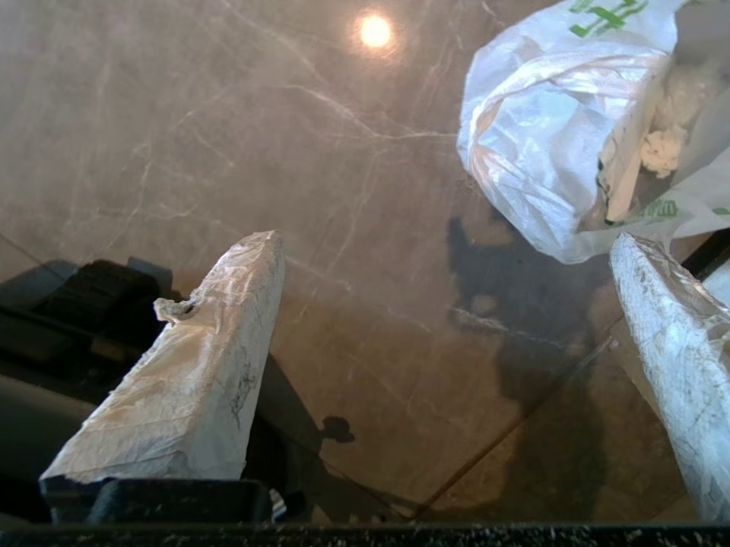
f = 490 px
> Which one is closer to the lens, pixel (600, 504) or the trash bag at (568, 144), in this image?
Closer: the trash bag at (568, 144)
> Does this frame include the floor?
Yes
> Not the pixel distance, the real one: how far is pixel (598, 306) from pixel (0, 157)?
Looks like 29.1 inches.
